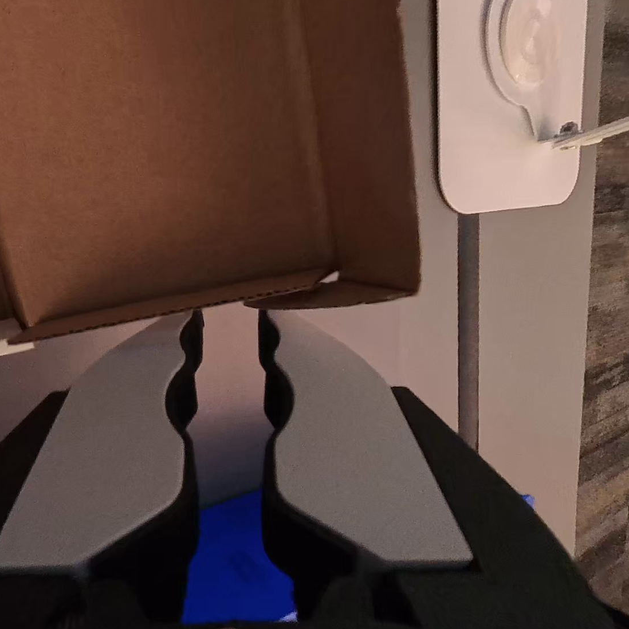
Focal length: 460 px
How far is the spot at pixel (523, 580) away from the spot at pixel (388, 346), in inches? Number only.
10.2
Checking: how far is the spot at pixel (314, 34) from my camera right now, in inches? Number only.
5.4
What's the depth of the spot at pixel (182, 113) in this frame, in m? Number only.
0.138
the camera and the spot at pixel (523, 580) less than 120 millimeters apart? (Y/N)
Y
